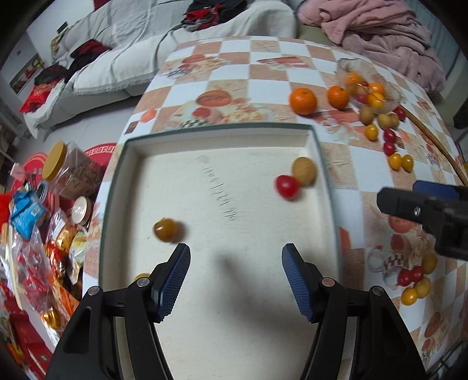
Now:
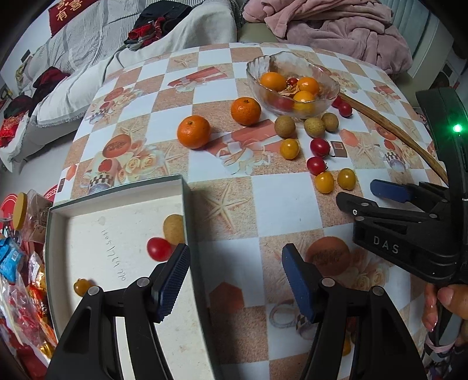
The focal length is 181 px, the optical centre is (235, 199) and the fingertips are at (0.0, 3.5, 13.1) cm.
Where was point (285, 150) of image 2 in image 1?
[370, 132]
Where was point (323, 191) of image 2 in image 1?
[395, 167]
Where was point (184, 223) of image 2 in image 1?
[318, 164]
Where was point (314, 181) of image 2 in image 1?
[387, 159]
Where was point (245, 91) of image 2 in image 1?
[330, 83]
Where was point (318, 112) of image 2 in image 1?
[386, 111]
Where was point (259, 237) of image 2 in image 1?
[360, 191]
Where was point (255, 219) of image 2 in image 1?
[356, 177]
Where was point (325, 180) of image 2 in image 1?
[397, 159]
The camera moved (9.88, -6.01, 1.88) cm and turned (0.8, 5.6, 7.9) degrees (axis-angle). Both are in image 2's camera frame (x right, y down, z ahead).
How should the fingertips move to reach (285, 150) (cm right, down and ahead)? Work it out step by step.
Same point in image 1: (370, 132)
Lens distortion: too large to triangulate
Estimated depth ~ 18.1 cm
Right of the camera ~ 5.3 cm
Down from the camera ~ -5.2 cm
Offset = (right, down, depth) - fingertips = (5.3, -5.2, 18.1) - (0.0, 3.5, 13.1) = (5.3, -8.7, 5.0) cm
Between the fingers? no
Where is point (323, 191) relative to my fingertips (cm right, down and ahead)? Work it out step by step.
Same point in image 1: (395, 167)
Lens distortion: too large to triangulate
Estimated depth ~ 16.9 cm
Right of the camera ~ 9.0 cm
Down from the camera ~ -0.8 cm
Offset = (right, down, depth) - fingertips = (9.0, -0.8, 16.9) - (0.0, 3.5, 13.1) = (9.0, -4.3, 3.8) cm
Between the fingers? no
